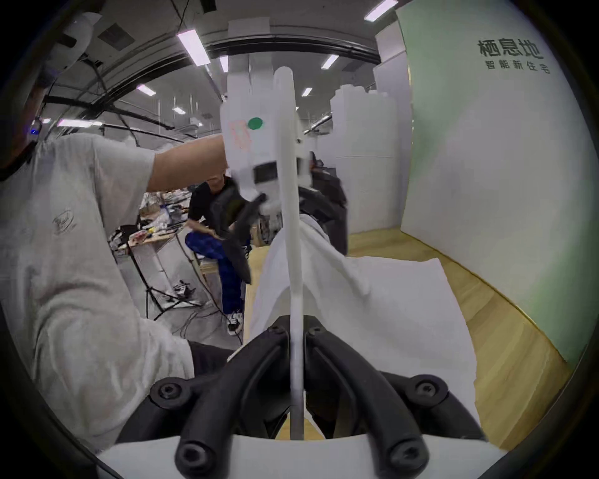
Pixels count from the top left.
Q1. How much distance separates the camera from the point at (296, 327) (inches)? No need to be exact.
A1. 4

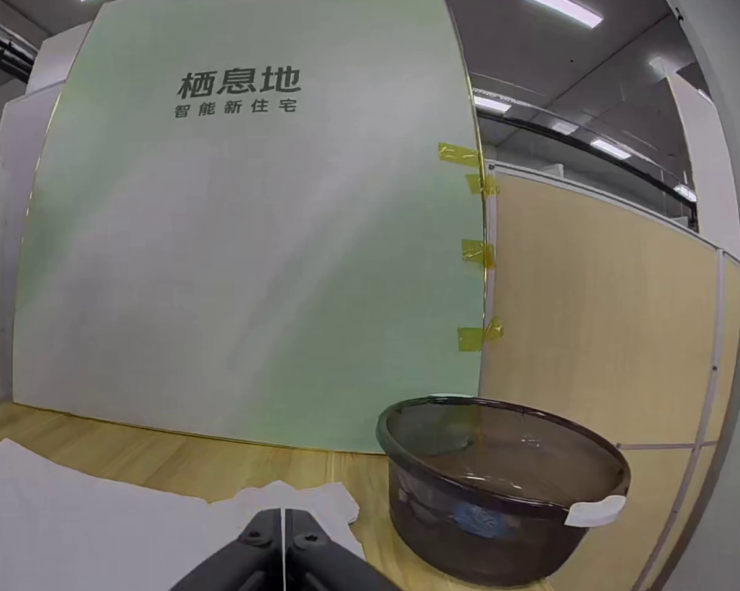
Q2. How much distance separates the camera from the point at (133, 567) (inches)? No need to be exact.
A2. 9

